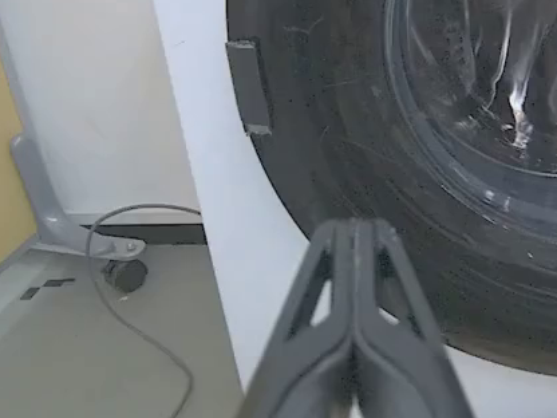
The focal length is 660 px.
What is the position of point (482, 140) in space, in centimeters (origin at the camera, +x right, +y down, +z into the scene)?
(15.0, -5.1, 47.1)

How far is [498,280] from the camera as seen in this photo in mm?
462

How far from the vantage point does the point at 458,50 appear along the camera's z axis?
44.7cm

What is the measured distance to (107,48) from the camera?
108.1cm

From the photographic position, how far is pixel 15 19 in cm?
109.5

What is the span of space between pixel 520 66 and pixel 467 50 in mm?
39

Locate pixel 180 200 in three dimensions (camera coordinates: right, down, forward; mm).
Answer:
(-171, -16, 1187)

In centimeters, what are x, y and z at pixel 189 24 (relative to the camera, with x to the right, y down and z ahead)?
(-5.9, -12.3, 44.8)

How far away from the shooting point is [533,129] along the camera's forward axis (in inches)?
18.21

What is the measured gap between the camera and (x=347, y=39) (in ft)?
1.380

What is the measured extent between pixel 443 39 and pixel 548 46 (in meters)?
0.073

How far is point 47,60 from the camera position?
1.117 meters

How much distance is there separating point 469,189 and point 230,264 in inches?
7.88

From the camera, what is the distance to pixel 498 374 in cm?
53.3

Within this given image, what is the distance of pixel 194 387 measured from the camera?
902 mm
